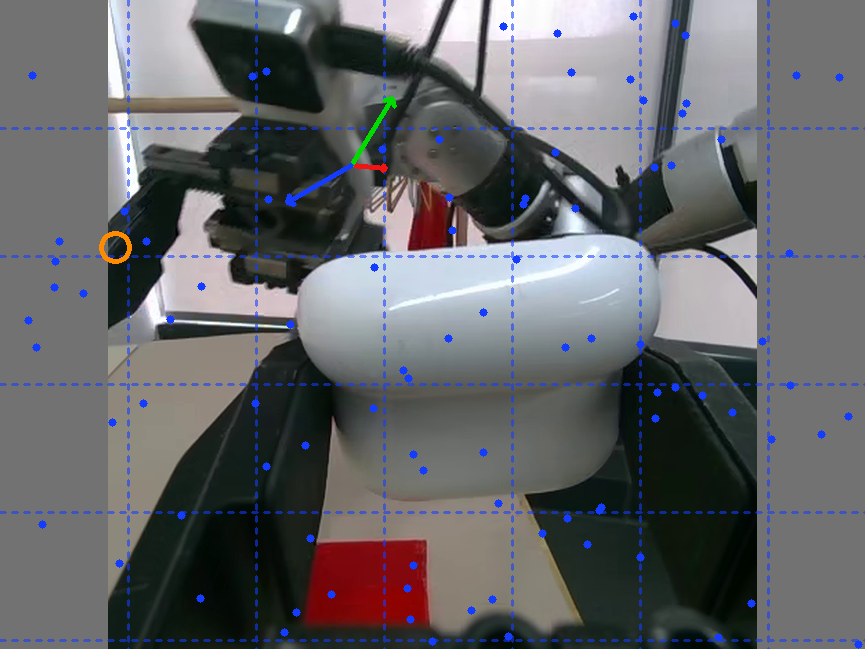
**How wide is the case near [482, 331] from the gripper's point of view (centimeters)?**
Approximately 4.5 cm.

